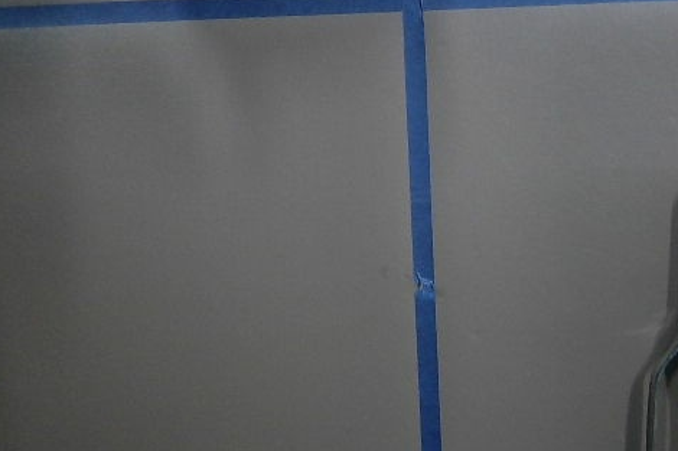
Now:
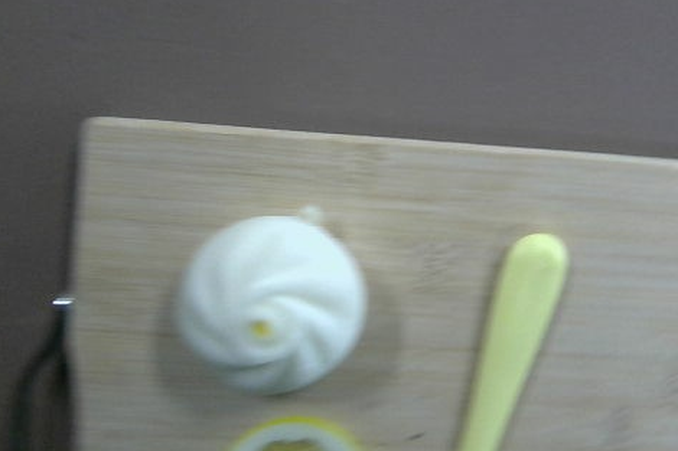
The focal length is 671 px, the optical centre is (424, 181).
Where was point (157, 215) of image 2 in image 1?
out of view
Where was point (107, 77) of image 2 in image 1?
out of view
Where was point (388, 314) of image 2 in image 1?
out of view
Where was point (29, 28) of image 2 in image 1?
[644, 112]
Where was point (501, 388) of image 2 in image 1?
out of view
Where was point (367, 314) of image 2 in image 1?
out of view
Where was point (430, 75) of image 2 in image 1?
out of view
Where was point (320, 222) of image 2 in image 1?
out of view
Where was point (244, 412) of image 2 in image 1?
out of view
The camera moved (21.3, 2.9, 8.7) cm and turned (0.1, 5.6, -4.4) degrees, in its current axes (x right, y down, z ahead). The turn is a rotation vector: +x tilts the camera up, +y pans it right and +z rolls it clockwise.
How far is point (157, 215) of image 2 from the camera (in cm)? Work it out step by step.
Match in image 1: out of view, so can't triangulate
Depth by eye ≈ 23.1 cm
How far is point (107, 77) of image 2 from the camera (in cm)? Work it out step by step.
Match in image 1: out of view, so can't triangulate
Depth by eye ≈ 24.0 cm
